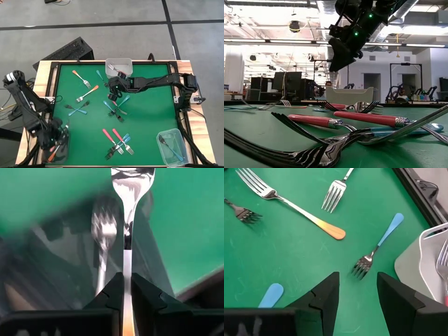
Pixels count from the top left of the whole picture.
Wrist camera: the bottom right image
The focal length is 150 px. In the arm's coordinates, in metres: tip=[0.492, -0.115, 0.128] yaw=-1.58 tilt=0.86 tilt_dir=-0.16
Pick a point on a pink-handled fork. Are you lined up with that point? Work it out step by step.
Pink-handled fork: pixel (445, 280)
Spot straight below the gripper: (336, 305)
Offset right in the picture ≈ 0.192 m
Offset up in the picture ≈ 0.047 m
Picture right, in the arm's axes = (cos(yaw), sin(yaw)) = (cos(-1.58), sin(-1.58)) = (-0.009, -1.000)
Picture up, in the arm's axes = (-sin(yaw), cos(yaw)) = (1.000, -0.009)
Move = offset right · picture right + offset up · picture up = 0.192 · (-0.009, -1.000) + 0.047 · (1.000, -0.009) = (0.045, -0.192) m
Goal = tip + move = (0.492, -0.115) + (0.045, -0.192) = (0.537, -0.307) m
Distance to move = √(0.045² + (-0.192)²) = 0.197 m
Lined up (within 0.02 m)? 0.197 ≥ 0.02, so no
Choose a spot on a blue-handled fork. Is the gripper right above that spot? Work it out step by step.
Blue-handled fork: pixel (380, 244)
Spot straight below the gripper: (336, 305)
Offset right in the picture ≈ 0.074 m
Offset up in the picture ≈ 0.104 m
Picture right, in the arm's axes = (cos(yaw), sin(yaw)) = (cos(-1.58), sin(-1.58)) = (-0.009, -1.000)
Picture up, in the arm's axes = (-sin(yaw), cos(yaw)) = (1.000, -0.009)
Move = offset right · picture right + offset up · picture up = 0.074 · (-0.009, -1.000) + 0.104 · (1.000, -0.009) = (0.103, -0.075) m
Goal = tip + move = (0.492, -0.115) + (0.103, -0.075) = (0.595, -0.190) m
Distance to move = √(0.103² + (-0.075)²) = 0.127 m
Lined up (within 0.02 m)? 0.127 ≥ 0.02, so no
